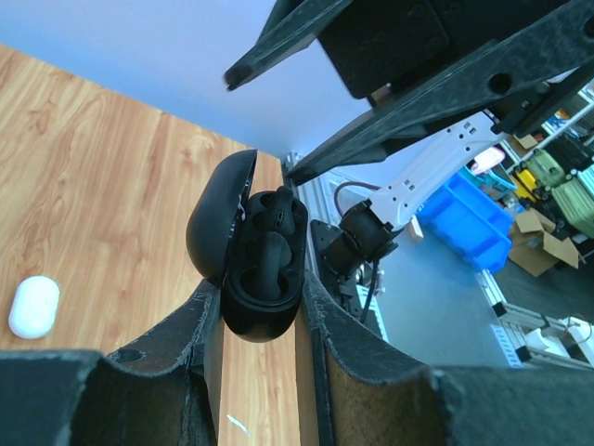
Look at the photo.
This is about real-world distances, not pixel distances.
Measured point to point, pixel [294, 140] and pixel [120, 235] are 0.483 m apart.
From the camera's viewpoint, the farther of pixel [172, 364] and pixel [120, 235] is pixel [120, 235].
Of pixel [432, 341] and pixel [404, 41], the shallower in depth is pixel [404, 41].
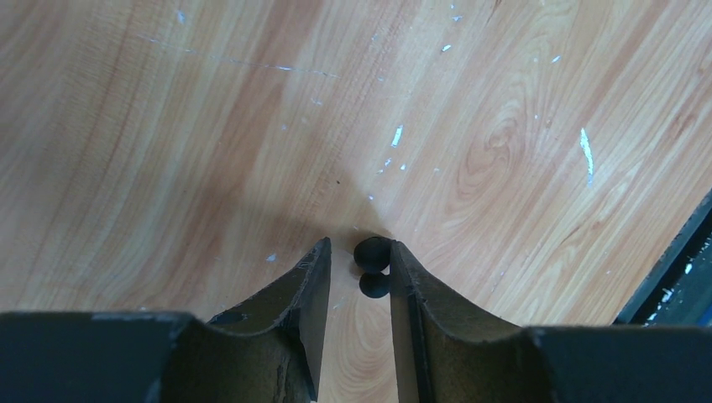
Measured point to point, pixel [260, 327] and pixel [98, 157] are 0.090 m apart.
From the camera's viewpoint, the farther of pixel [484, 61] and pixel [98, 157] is pixel [484, 61].
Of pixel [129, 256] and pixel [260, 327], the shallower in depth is pixel [260, 327].
